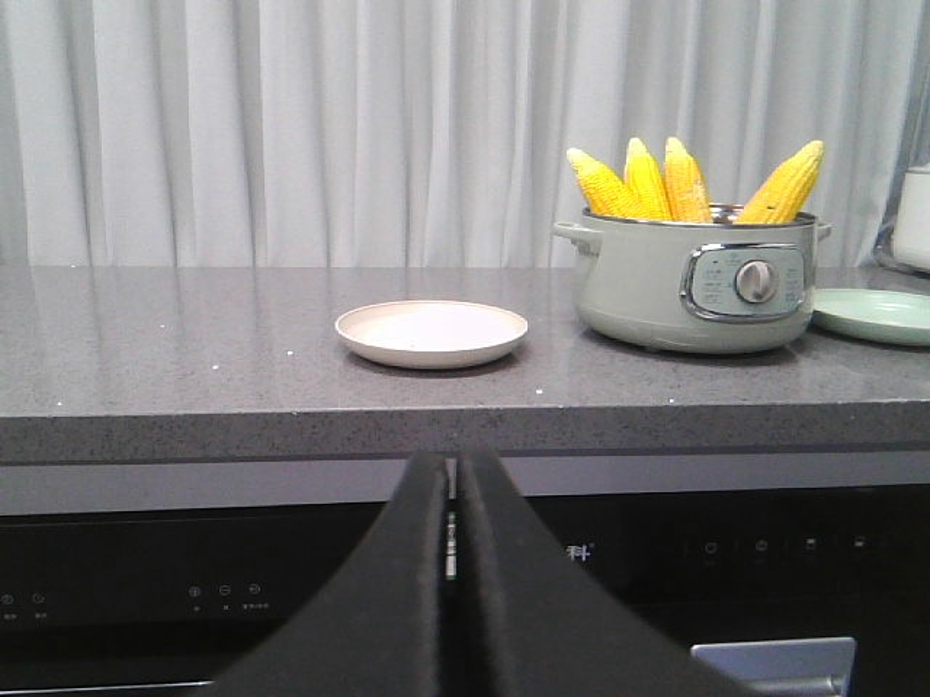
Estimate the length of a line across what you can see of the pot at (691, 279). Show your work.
True span ≈ 12.2 cm
Edge pixels: (691, 224), (691, 352)
Apparent span = 352 - 224 = 128 px
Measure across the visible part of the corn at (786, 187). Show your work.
True span ≈ 4.4 cm
Edge pixels: (770, 175), (804, 201)
Apparent span = √((804 - 770)² + (201 - 175)²) = 43 px
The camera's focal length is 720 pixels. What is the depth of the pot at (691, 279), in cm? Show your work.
Depth = focal length × true span / apparent span = 720 × 12.2 / 128 = 68.6 cm
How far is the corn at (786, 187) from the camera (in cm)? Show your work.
Depth = focal length × true span / apparent span = 720 × 4.4 / 43 = 73.7 cm
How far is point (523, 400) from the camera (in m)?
0.600
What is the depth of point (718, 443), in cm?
60.6
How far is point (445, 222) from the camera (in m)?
1.171
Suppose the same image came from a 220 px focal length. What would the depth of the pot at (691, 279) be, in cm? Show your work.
Depth = focal length × true span / apparent span = 220 × 12.2 / 128 = 21.0 cm
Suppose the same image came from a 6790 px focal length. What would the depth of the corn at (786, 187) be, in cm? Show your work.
Depth = focal length × true span / apparent span = 6790 × 4.4 / 43 = 694.8 cm
